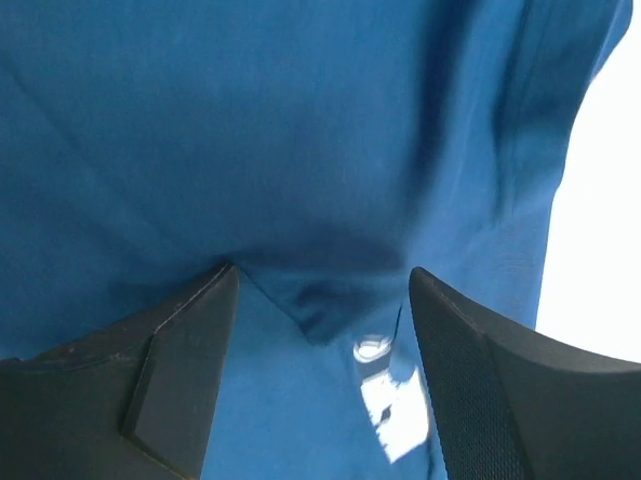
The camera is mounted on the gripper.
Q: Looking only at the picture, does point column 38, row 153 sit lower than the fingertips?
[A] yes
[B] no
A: B
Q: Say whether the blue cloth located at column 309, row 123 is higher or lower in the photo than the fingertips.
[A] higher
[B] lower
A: A
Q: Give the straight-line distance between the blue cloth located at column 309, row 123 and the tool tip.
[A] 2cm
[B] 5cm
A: B
